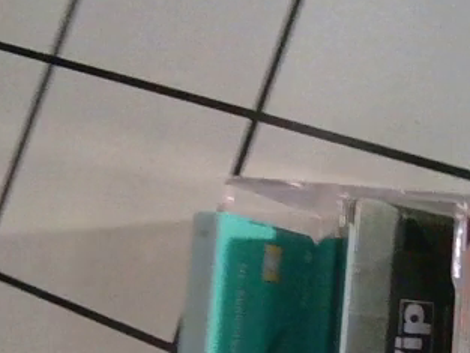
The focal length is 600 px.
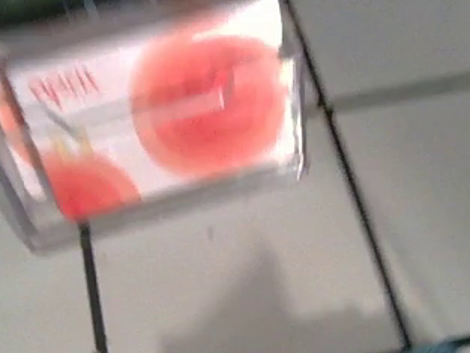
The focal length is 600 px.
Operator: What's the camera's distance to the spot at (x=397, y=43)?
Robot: 25.7 cm
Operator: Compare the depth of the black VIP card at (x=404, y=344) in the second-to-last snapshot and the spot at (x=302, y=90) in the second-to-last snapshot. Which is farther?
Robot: the spot at (x=302, y=90) in the second-to-last snapshot
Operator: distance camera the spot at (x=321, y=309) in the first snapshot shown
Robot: 17.0 cm
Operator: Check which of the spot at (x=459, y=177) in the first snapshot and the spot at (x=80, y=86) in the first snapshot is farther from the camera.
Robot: the spot at (x=80, y=86) in the first snapshot
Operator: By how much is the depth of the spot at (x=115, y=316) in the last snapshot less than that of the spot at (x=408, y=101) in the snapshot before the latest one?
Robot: 3.5 cm
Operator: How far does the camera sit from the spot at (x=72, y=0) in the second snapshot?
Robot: 20.1 cm
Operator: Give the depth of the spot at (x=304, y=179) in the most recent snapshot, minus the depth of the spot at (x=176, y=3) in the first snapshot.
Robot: -4.1 cm
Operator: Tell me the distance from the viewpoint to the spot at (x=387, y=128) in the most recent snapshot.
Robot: 23.6 cm
